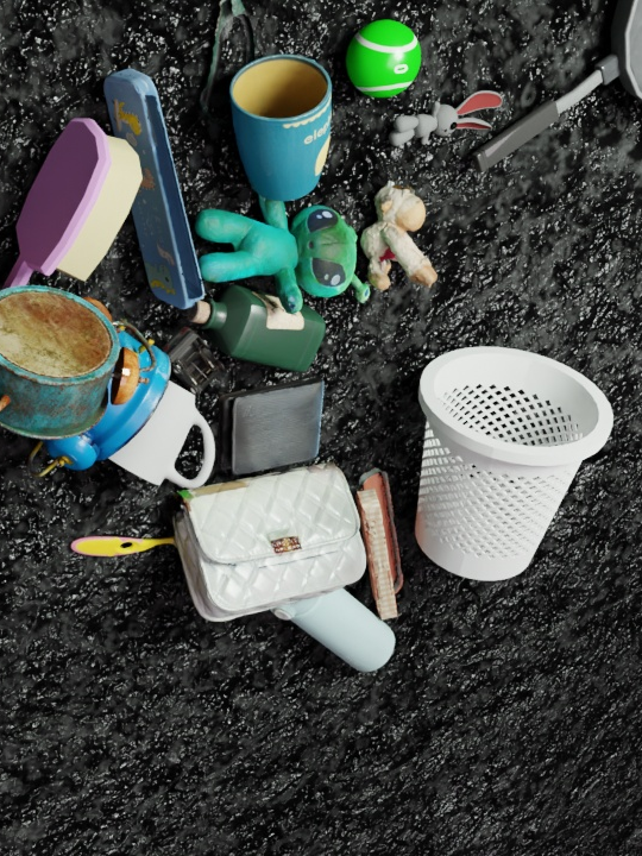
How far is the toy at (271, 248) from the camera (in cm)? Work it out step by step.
Opposite edges: (199, 258), (356, 258)
Physical size parallel to the image plane ≈ 14.6 cm
Size in pixels = 356 − 199 = 157 px
Focal length ≈ 1090 px
Depth = focal length × physical size ÷ size in pixels = 1090 × 14.6 ÷ 157 = 101.4 cm
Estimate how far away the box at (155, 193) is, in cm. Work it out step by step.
Opposite edges: (124, 70), (182, 310)
Physical size parallel to the image plane ≈ 21.0 cm
Size in pixels = √((182 − 124)² + (310 − 70)²) = 247 px
Depth = focal length × physical size ÷ size in pixels = 1090 × 21.0 ÷ 247 = 92.7 cm
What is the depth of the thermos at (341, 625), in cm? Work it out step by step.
Opposite edges: (293, 601), (386, 663)
Physical size parallel to the image plane ≈ 12.8 cm
Size in pixels = √((386 − 293)² + (663 − 601)²) = 112 px
Depth = focal length × physical size ÷ size in pixels = 1090 × 12.8 ÷ 112 = 124.6 cm
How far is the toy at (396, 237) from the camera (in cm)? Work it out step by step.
Opposite edges: (391, 181), (408, 277)
Physical size parallel to the image plane ≈ 9.5 cm
Size in pixels = √((408 − 391)² + (277 − 181)²) = 97 px
Depth = focal length × physical size ÷ size in pixels = 1090 × 9.5 ÷ 97 = 106.8 cm
